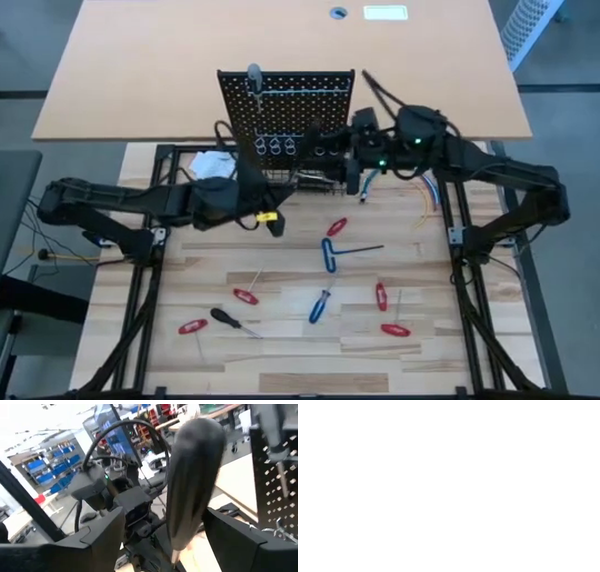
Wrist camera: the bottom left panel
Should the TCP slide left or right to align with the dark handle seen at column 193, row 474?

right

